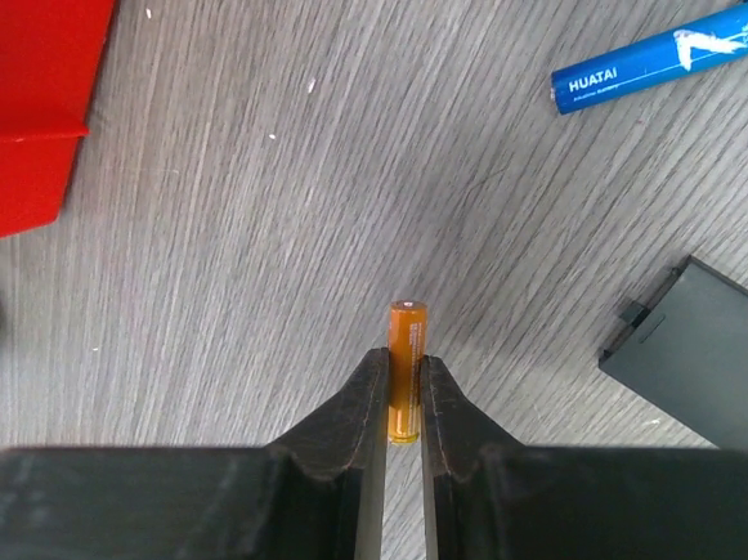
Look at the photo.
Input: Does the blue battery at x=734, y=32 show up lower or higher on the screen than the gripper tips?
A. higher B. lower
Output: A
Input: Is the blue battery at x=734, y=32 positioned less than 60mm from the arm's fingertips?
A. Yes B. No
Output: B
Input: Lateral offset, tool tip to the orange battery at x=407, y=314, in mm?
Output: Right by 1mm
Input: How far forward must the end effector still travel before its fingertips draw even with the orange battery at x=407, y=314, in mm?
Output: 6mm
